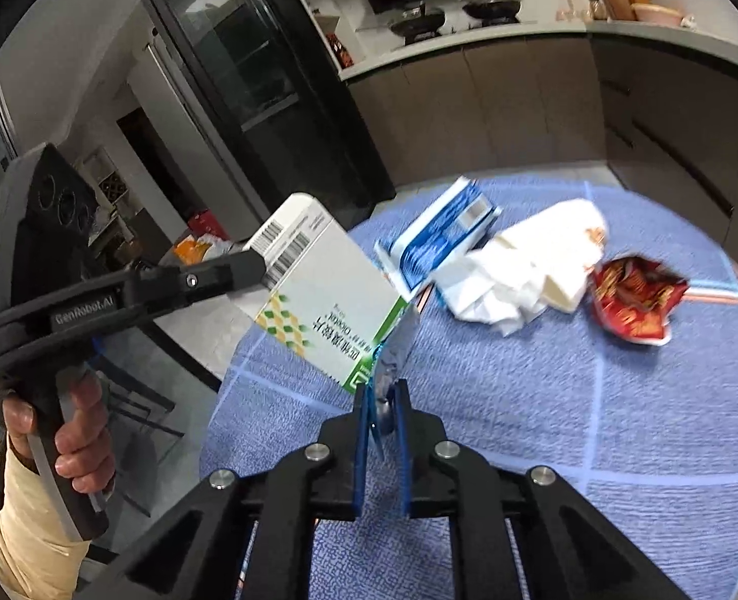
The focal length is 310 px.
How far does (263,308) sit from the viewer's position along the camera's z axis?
0.502ft

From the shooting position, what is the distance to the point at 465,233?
26.5 cm

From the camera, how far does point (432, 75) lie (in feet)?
3.914

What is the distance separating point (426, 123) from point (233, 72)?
3.776 feet

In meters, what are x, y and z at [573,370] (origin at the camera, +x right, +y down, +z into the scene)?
(0.142, 0.048, 0.178)

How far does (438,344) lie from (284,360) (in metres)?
0.158

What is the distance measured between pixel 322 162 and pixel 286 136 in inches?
11.44

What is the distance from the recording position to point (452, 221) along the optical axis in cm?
26.3

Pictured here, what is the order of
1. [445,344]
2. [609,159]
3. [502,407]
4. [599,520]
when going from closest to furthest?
1. [599,520]
2. [502,407]
3. [445,344]
4. [609,159]

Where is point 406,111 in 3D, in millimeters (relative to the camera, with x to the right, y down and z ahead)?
(183, -976, 1389)

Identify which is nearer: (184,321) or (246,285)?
(246,285)

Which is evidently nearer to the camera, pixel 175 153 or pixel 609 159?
pixel 609 159

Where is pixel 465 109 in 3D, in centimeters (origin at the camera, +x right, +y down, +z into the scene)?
(46.7, -95.3, 128.3)

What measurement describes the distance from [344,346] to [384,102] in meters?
1.598

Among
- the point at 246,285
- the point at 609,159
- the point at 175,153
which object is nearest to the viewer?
the point at 246,285

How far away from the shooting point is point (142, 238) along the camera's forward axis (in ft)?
10.887

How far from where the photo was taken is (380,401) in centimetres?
11.4

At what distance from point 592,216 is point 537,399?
0.157m

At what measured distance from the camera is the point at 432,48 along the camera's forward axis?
3.529ft

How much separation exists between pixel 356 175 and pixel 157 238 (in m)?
3.401

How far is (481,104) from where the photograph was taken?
1.235 meters

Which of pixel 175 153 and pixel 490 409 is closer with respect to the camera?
pixel 490 409

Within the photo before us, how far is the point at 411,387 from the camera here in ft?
0.752
